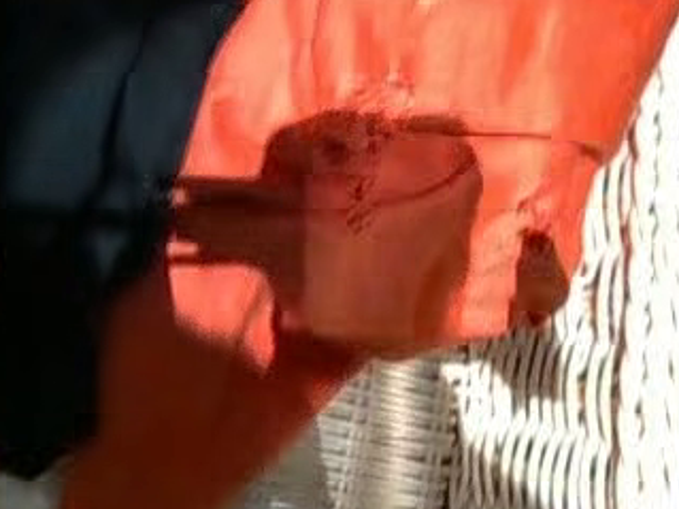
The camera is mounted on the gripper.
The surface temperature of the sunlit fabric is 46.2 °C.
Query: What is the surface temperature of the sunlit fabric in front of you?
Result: 46.2 °C
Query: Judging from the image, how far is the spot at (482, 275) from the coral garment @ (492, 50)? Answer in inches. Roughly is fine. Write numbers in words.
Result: two inches
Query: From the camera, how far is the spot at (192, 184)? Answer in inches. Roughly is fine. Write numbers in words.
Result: eight inches
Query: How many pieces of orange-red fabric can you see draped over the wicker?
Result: I can see one piece of orange-red fabric.
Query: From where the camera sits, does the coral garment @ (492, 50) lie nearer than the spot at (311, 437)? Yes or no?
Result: yes
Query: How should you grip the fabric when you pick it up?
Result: Pinch a fold gently and lift slowly.
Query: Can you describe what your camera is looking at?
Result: A bright orange-red piece of fabric lies against white wicker in strong sunlight, with dark shadows across it and a dark shape on the left.
